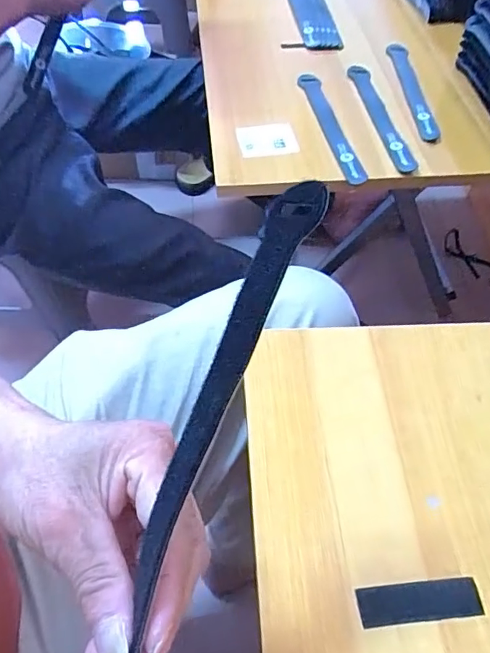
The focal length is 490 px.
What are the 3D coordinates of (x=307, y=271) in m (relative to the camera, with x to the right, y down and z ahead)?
(0.059, -0.052, 0.465)

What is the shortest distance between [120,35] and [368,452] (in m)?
1.255

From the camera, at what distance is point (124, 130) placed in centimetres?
90.2

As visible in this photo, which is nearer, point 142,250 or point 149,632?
point 149,632

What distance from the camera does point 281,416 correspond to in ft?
1.103

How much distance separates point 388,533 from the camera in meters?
0.296

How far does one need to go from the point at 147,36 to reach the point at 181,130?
954mm

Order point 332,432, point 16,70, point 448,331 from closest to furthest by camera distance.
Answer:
point 332,432
point 448,331
point 16,70

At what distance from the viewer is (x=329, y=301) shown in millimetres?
447

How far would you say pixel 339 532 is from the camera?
0.970 feet

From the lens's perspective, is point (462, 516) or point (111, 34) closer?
point (462, 516)

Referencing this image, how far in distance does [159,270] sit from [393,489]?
0.503m

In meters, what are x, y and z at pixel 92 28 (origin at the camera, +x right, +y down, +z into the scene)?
(-0.363, -0.709, 1.158)

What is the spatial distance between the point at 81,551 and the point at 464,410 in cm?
26.9

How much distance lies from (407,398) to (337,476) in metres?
0.079

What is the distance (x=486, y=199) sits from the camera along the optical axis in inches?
42.29

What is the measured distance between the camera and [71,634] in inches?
14.35

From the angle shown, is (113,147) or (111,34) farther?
(111,34)

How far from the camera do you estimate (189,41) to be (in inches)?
69.34

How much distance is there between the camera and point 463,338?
38.0 cm

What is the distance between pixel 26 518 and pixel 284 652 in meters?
0.158

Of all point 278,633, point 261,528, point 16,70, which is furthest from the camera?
point 16,70

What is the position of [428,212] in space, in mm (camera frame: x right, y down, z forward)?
(421, -262, 1116)
